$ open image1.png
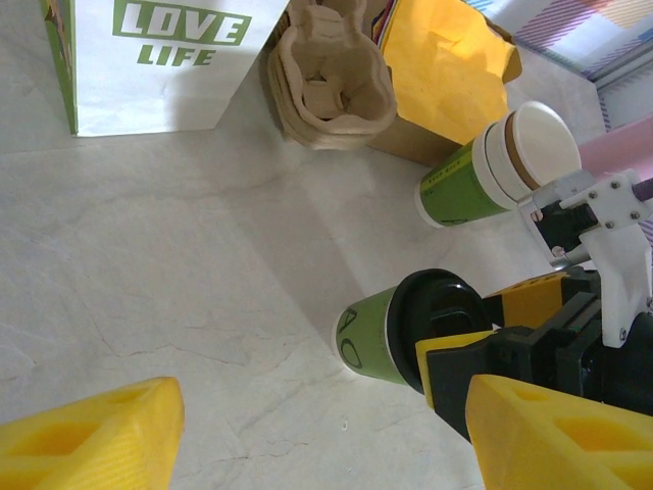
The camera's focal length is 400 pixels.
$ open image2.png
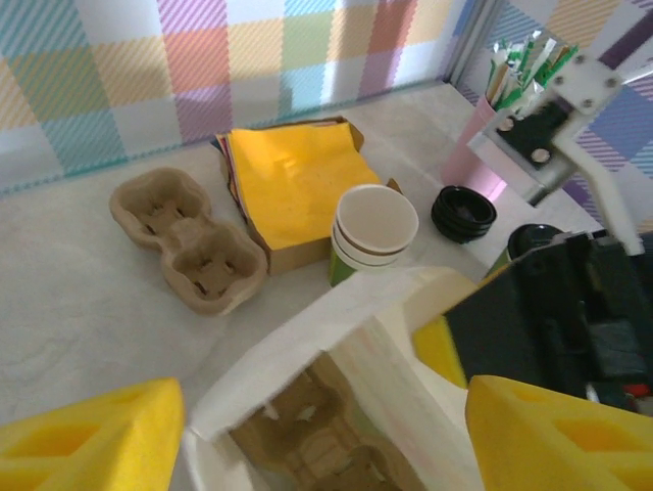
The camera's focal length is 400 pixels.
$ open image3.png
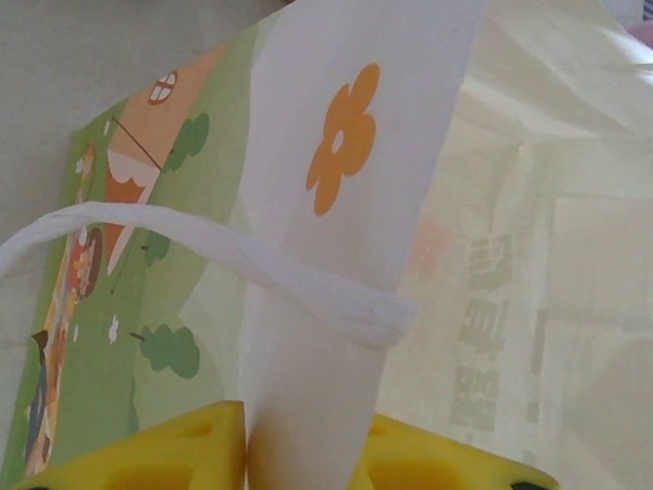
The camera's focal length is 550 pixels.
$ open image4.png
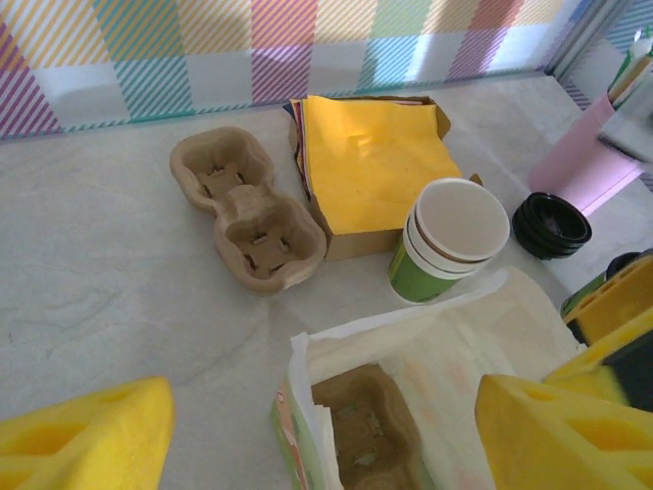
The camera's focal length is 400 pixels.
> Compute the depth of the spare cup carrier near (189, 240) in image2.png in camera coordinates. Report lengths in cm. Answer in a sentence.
Looking through the camera, the spare cup carrier near (189, 240) in image2.png is about 46.9 centimetres away.
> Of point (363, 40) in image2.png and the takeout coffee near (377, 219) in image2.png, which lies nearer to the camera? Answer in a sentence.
Between point (363, 40) in image2.png and the takeout coffee near (377, 219) in image2.png, the one closer to the camera is the takeout coffee near (377, 219) in image2.png.
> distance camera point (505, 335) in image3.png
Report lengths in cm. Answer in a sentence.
Looking through the camera, point (505, 335) in image3.png is about 19.6 centimetres away.
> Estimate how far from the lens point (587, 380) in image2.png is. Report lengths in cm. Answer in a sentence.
Point (587, 380) in image2.png sits 14.8 centimetres from the camera.
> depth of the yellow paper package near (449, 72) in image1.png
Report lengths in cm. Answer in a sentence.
The z-distance from the camera to the yellow paper package near (449, 72) in image1.png is 47.9 centimetres.
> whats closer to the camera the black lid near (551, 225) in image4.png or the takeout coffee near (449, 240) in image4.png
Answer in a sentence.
Of the takeout coffee near (449, 240) in image4.png and the black lid near (551, 225) in image4.png, the one nearer the lens is the takeout coffee.
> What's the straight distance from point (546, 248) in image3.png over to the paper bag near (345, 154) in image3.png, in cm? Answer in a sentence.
The estimated distance from the paper bag near (345, 154) in image3.png to point (546, 248) in image3.png is 12.9 centimetres.
